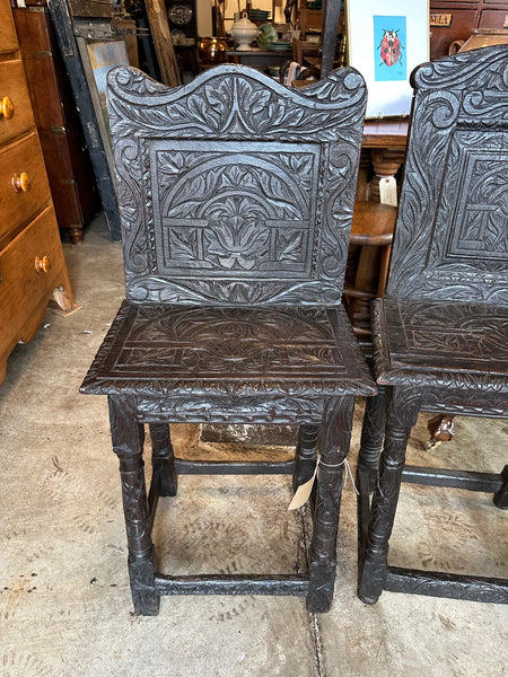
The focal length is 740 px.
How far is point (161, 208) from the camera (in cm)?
125.3
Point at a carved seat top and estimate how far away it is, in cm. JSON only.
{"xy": [228, 353], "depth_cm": 114.1}
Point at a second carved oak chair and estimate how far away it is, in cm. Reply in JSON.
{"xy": [231, 291], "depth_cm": 130.1}
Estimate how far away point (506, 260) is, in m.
1.303
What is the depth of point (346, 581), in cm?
136.8
